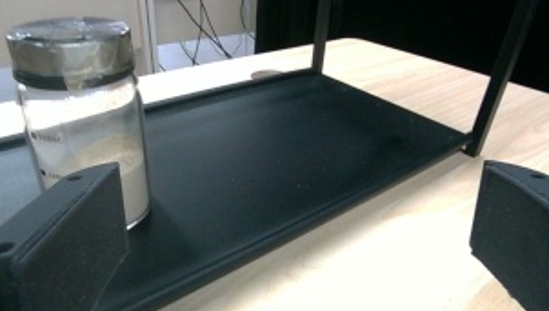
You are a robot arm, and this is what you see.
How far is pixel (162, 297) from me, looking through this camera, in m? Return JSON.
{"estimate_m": 0.188}
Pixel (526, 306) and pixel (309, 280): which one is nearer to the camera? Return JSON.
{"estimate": "pixel (526, 306)"}
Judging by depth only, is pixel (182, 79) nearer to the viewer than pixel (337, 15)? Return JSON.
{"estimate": true}
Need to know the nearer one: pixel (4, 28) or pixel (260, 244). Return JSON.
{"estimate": "pixel (260, 244)"}
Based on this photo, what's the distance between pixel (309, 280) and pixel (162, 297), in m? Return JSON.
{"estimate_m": 0.078}
